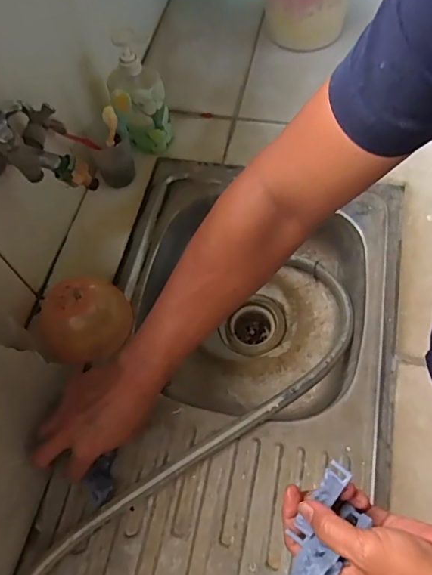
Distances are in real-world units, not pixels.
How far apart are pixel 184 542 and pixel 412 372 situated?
34.3cm

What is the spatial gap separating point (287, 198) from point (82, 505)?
0.436 meters

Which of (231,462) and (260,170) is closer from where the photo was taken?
(260,170)

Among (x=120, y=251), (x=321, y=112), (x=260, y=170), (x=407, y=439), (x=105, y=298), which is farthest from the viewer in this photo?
(x=120, y=251)

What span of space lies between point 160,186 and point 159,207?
0.135 feet

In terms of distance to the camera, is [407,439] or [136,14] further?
[136,14]

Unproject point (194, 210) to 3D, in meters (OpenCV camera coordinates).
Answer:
(-0.035, -0.127, 0.777)

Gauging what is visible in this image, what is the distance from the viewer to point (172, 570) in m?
0.526

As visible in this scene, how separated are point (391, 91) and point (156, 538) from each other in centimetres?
51.2

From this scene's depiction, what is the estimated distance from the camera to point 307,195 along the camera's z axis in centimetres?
38.3

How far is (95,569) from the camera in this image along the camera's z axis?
53.5 centimetres

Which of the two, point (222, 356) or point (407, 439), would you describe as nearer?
point (407, 439)

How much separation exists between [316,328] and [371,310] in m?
0.128

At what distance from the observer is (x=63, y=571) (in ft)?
1.756

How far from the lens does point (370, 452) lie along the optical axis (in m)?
0.569

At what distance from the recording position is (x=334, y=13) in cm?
83.4

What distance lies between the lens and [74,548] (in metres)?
0.539

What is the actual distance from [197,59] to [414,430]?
754 mm

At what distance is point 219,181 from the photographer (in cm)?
78.5

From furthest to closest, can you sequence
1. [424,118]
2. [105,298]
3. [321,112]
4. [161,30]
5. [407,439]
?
[161,30], [105,298], [407,439], [321,112], [424,118]

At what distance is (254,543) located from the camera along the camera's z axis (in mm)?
533

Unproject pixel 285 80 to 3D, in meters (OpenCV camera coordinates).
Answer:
(0.130, -0.384, 0.871)

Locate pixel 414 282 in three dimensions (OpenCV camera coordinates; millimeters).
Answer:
(280, -6, 656)
